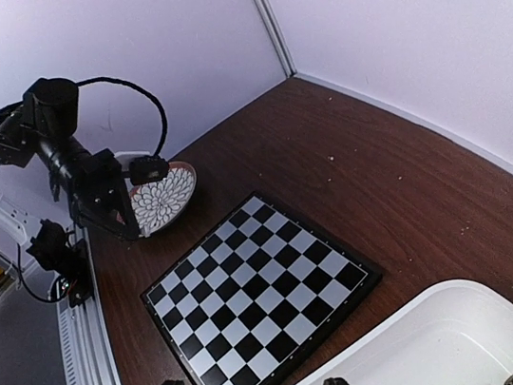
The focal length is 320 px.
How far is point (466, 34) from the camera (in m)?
0.348
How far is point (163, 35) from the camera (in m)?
0.681
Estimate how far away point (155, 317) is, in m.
0.490
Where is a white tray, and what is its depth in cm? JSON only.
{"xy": [422, 368], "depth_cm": 30.7}
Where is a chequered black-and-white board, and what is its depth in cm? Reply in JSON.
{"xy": [242, 309], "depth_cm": 43.9}
